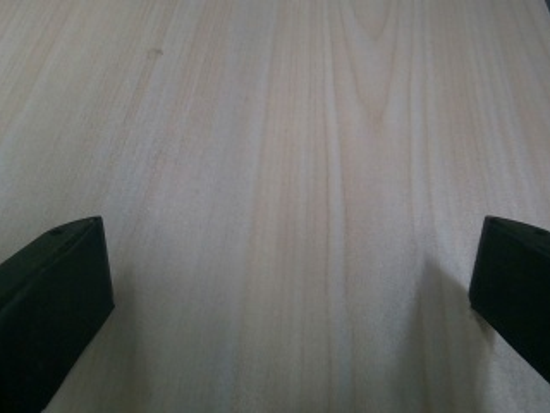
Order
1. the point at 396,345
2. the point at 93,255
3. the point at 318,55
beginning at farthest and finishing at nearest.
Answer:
the point at 318,55
the point at 396,345
the point at 93,255

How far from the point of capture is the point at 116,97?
125mm

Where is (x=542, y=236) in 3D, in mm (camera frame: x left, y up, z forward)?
(-51, -6, 74)

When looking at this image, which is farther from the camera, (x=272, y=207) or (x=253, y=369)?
(x=272, y=207)

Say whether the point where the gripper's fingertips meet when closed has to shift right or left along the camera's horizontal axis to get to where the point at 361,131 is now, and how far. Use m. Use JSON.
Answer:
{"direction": "right", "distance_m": 0.026}

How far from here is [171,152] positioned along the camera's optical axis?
0.116 metres

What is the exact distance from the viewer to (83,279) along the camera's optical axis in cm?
7.0

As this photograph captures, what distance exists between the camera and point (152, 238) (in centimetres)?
10.2

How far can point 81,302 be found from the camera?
7.0 centimetres

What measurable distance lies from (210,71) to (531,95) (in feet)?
0.374

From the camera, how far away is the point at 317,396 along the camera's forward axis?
8.7 centimetres

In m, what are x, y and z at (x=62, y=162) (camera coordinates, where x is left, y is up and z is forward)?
(0.066, 0.014, 0.111)

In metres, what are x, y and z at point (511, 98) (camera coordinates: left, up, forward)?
(-0.083, 0.038, 0.135)

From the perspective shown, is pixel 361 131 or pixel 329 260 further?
pixel 361 131

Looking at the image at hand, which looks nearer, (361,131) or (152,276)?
(152,276)

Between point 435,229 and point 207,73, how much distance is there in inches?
3.61

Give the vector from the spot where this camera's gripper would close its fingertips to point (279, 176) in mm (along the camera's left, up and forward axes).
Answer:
(2, 17, 1)

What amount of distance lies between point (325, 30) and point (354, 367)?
4.76 inches

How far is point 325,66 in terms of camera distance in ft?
0.450

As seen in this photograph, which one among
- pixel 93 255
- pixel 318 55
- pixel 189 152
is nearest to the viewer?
pixel 93 255

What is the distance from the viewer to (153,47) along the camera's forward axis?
13.7 cm

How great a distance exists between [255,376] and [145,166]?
6.8cm

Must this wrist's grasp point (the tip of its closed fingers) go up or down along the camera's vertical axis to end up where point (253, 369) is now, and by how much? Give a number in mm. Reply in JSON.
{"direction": "down", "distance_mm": 31}

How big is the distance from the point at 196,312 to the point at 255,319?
0.59 inches

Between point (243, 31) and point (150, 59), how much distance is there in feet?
0.122

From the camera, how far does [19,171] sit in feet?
0.358

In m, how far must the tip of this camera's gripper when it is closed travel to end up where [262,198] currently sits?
0.012
